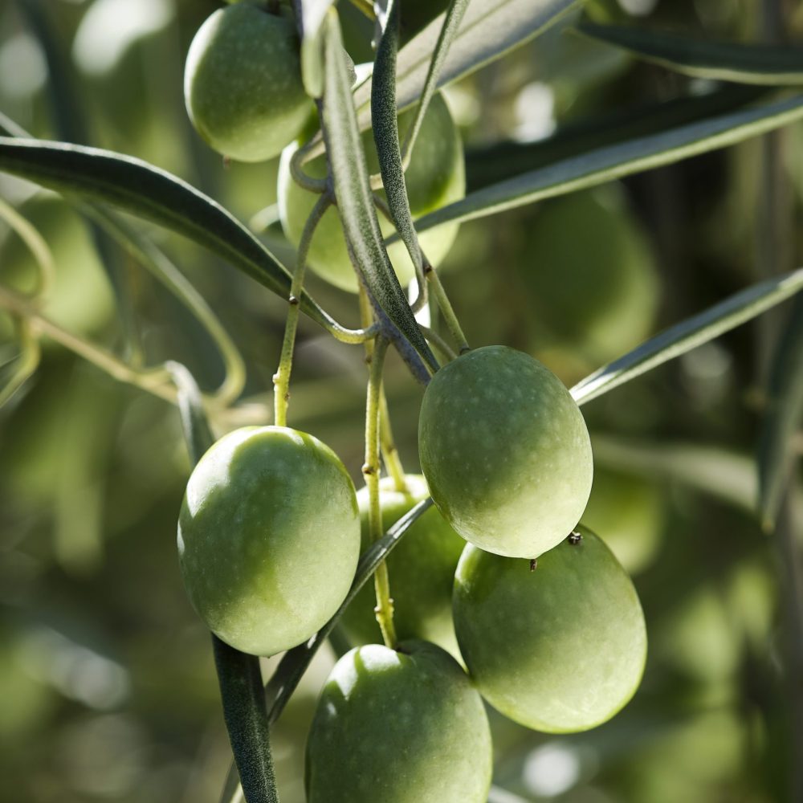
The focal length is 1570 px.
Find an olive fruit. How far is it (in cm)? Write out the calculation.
Position in the image: (268, 537)
Endpoints: (260, 654), (276, 426)
Apparent span = √((276 − 260)² + (654 − 426)²) = 229 px
Actual span ≈ 2.4 cm
Distance from the camera = focal length × actual span ÷ apparent span = 1570 × 2.4 ÷ 229 = 16.5 cm
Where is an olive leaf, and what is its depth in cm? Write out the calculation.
Position in the image: (361, 197)
Endpoints: (329, 17), (403, 354)
Apparent span = √((403 − 329)² + (354 − 17)²) = 345 px
Actual span ≈ 3.5 cm
Distance from the camera = focal length × actual span ÷ apparent span = 1570 × 3.5 ÷ 345 = 15.9 cm
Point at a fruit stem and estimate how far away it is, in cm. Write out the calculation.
Position in the image: (374, 486)
Endpoints: (372, 344), (391, 647)
Apparent span = √((391 − 372)² + (647 − 344)²) = 304 px
Actual span ≈ 3.4 cm
Distance from the camera = focal length × actual span ÷ apparent span = 1570 × 3.4 ÷ 304 = 17.6 cm
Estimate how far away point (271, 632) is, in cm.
16.3
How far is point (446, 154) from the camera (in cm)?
19.2
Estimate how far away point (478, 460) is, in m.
0.154
